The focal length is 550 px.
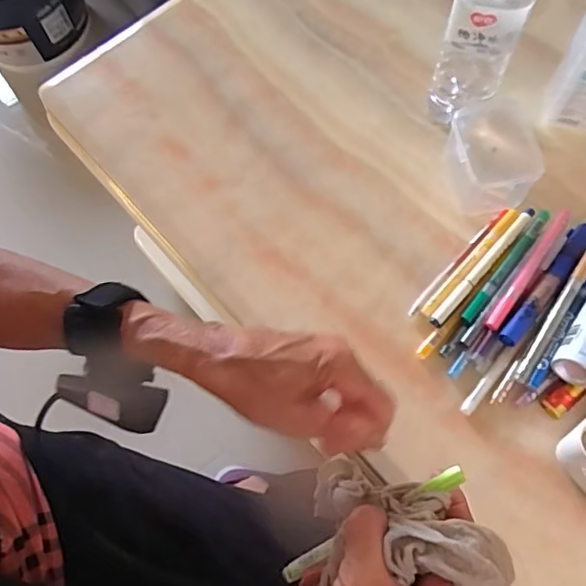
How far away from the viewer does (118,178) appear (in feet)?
1.804

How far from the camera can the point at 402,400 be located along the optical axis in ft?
1.548

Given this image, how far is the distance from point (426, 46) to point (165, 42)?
0.289 metres

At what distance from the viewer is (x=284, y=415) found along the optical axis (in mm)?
304

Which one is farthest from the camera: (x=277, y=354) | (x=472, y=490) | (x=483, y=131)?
(x=483, y=131)

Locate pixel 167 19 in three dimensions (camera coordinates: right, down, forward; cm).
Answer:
(-14.1, -30.8, 62.1)

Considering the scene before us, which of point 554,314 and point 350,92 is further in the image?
point 350,92

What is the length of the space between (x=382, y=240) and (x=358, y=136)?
0.123 meters

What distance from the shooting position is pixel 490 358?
46.4 cm

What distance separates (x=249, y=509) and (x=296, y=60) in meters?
0.449

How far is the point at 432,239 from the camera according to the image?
514mm

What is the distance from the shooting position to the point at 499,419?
45.5 cm

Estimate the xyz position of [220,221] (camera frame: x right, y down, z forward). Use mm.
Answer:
(-71, -70, 537)

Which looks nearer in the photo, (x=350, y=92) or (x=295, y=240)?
(x=295, y=240)

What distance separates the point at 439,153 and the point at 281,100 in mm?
170

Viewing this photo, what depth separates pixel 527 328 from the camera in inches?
18.06

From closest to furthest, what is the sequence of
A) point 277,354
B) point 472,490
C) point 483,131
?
1. point 277,354
2. point 472,490
3. point 483,131

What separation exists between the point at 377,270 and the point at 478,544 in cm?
25.5

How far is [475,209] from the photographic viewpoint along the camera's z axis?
525 millimetres

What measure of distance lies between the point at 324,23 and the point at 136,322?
1.466 ft

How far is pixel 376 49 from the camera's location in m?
0.602

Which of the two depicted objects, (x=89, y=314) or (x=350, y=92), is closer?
(x=89, y=314)

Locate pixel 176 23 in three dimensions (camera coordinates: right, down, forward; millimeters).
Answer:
(-131, -301, 615)
